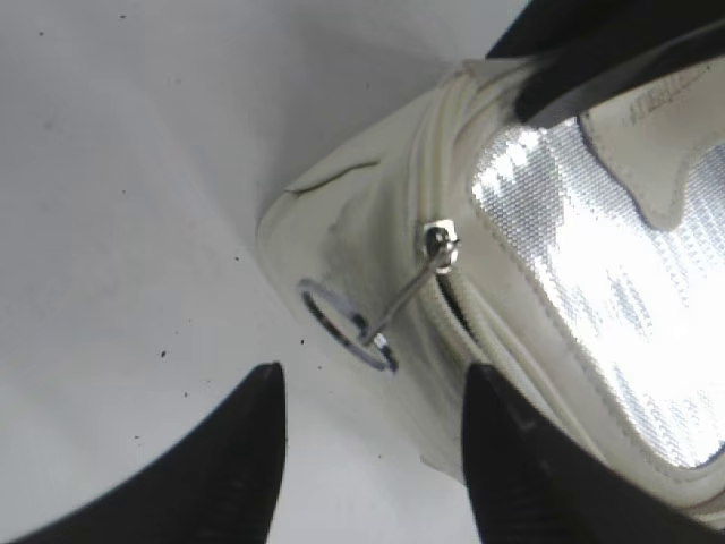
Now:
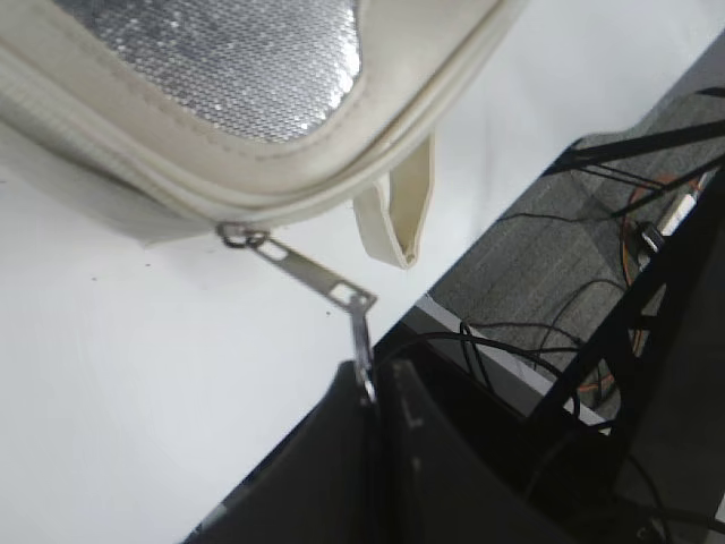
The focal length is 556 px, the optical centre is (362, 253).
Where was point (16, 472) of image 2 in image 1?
out of view
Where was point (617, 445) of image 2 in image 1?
out of view
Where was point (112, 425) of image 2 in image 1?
out of view
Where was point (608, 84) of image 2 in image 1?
out of view
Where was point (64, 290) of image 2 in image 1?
[350, 448]
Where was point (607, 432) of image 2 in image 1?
out of view
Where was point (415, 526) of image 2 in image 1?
on the gripper
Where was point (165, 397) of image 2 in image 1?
out of view
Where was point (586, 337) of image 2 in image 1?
hidden
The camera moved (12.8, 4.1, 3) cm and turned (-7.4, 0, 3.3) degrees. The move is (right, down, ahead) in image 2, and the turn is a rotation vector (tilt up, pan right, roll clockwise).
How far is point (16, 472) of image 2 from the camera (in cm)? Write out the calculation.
Same point in image 1: out of view, so can't triangulate
Depth ~ 23.7 cm
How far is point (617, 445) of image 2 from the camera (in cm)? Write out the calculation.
Same point in image 1: out of view, so can't triangulate
Depth ~ 48.4 cm
